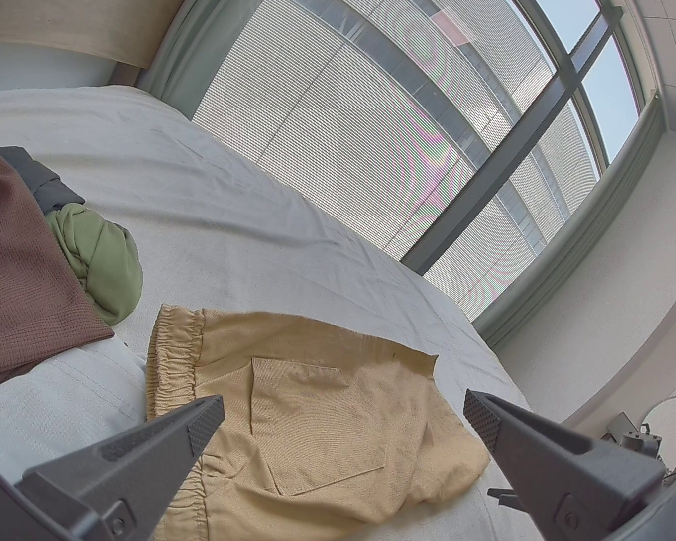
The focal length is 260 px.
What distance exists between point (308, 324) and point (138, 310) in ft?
0.557

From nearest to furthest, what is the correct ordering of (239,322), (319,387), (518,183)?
(239,322)
(319,387)
(518,183)

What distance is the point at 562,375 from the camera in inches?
52.70

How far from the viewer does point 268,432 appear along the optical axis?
18.1 centimetres

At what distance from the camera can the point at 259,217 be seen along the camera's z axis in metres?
0.559

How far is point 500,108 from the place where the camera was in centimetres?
111.2

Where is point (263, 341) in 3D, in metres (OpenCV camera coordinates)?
(-0.064, 0.061, 0.211)

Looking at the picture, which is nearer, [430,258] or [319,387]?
[319,387]

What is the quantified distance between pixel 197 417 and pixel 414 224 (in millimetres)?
1436

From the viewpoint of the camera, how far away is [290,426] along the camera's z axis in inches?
7.77

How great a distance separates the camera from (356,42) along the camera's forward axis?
2.863 feet

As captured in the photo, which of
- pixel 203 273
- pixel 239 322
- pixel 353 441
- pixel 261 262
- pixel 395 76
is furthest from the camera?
pixel 395 76

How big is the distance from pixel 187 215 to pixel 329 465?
1.265 ft

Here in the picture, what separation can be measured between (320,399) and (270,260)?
0.895ft

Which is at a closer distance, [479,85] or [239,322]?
[239,322]

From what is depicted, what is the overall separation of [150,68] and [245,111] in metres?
0.424

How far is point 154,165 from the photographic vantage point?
0.404m

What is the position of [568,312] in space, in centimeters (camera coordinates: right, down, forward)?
(167.3, 30.6, 146.2)

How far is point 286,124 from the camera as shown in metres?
0.999

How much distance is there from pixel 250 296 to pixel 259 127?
934mm

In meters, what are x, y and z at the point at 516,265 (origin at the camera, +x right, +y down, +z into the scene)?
(1.223, -0.036, 1.542)

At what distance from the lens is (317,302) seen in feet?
1.450

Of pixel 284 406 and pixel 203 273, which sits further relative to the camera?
pixel 203 273
